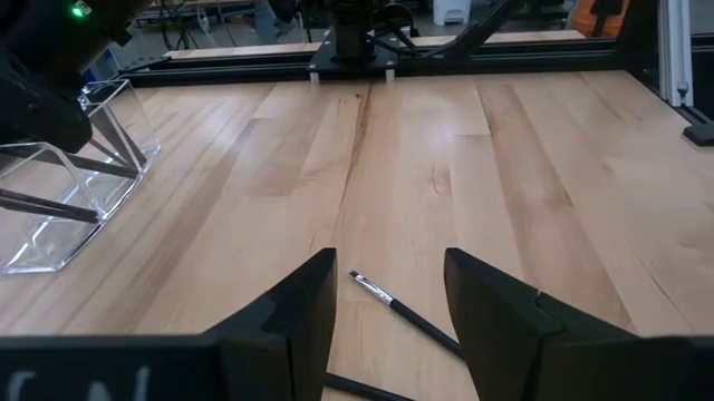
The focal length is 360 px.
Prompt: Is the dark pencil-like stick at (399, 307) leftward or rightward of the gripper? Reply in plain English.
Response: To center on the dark pencil-like stick at (399, 307), the arm must translate right.

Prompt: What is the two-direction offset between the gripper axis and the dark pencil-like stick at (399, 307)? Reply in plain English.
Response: The in-plane displacement from the gripper axis to the dark pencil-like stick at (399, 307) amounts to 0.014 meters to the right and 0.080 meters down.

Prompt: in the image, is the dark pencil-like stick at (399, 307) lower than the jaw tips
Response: Yes.

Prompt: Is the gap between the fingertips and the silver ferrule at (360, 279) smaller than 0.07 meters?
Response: No

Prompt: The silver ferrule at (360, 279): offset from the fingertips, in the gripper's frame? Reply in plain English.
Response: In gripper coordinates, the offset from the fingertips to the silver ferrule at (360, 279) is 0.010 meters to the left, 0.075 meters down and 0.115 meters forward.

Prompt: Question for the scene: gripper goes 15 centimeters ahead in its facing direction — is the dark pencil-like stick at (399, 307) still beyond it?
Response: No

